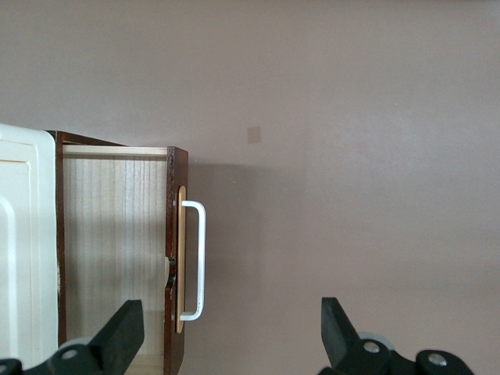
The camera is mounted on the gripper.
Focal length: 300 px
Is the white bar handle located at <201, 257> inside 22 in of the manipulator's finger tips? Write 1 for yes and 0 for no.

1

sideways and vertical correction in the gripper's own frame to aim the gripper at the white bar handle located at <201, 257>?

left by 2.3 in and down by 3.2 in

